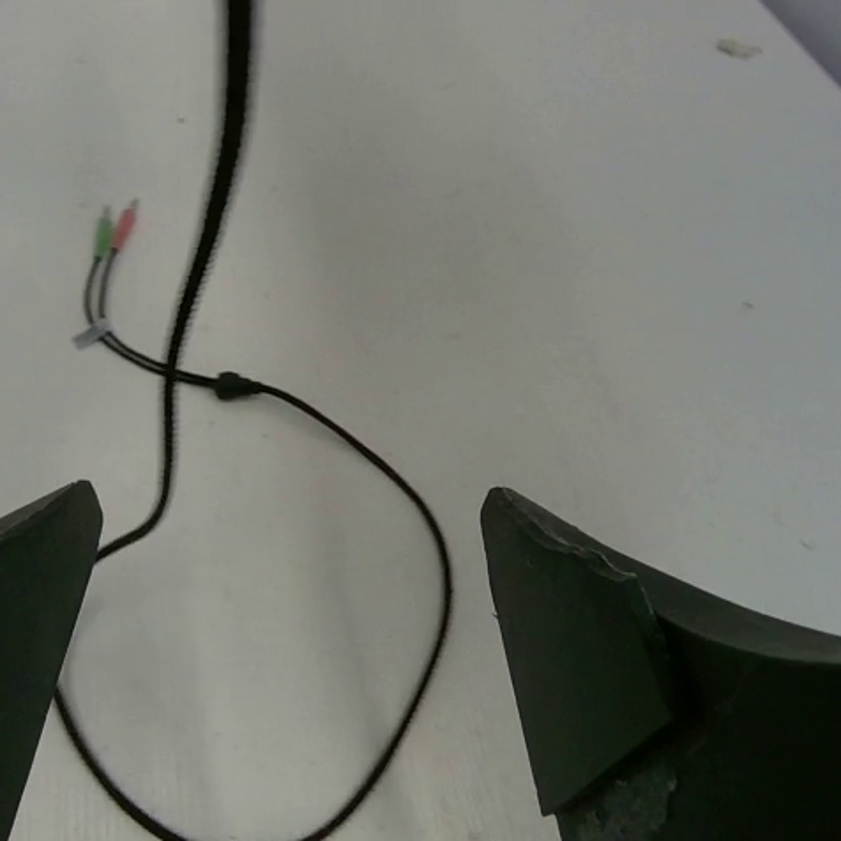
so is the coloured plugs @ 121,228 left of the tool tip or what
Yep
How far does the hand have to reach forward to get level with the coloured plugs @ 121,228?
About 0.313 m
